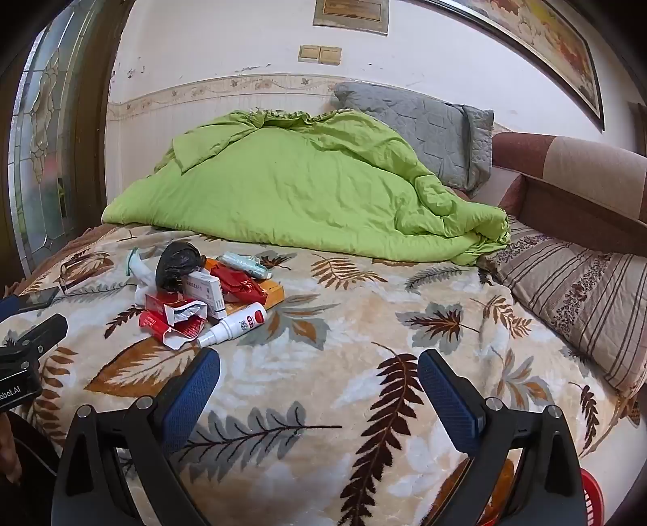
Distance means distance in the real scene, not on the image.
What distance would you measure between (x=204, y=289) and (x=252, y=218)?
1.117 ft

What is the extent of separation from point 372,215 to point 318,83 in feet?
2.095

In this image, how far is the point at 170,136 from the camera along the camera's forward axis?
84.5 centimetres

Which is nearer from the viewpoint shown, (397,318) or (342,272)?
(397,318)

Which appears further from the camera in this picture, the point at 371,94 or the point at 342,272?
the point at 371,94

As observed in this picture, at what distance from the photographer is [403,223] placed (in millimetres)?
666

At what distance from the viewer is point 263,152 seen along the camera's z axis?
2.178 feet

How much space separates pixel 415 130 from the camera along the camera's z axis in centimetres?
74.2

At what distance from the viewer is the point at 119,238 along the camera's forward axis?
1.752ft

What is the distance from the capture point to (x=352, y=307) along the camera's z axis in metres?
0.376

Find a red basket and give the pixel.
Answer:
[593, 499]

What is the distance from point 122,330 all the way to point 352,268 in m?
0.444

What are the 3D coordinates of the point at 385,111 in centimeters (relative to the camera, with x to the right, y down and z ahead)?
(23.7, -60.3, 71.8)

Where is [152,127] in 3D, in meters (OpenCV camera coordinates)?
(-0.788, -0.717, 0.806)

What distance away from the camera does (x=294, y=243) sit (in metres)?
0.584

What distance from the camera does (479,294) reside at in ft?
1.525

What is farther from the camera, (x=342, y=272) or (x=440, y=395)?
(x=342, y=272)

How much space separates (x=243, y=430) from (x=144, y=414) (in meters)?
0.158
